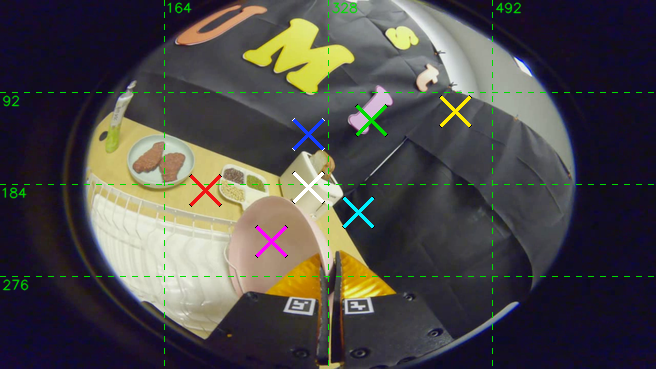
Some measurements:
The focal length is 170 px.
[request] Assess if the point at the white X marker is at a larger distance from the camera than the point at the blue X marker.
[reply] no
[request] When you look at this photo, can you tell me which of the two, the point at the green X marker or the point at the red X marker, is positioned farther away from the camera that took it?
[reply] the point at the green X marker
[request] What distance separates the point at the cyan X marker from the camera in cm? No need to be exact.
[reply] 101 cm
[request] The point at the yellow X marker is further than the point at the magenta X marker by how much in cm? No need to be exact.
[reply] 50 cm
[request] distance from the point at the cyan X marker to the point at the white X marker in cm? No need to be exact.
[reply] 63 cm
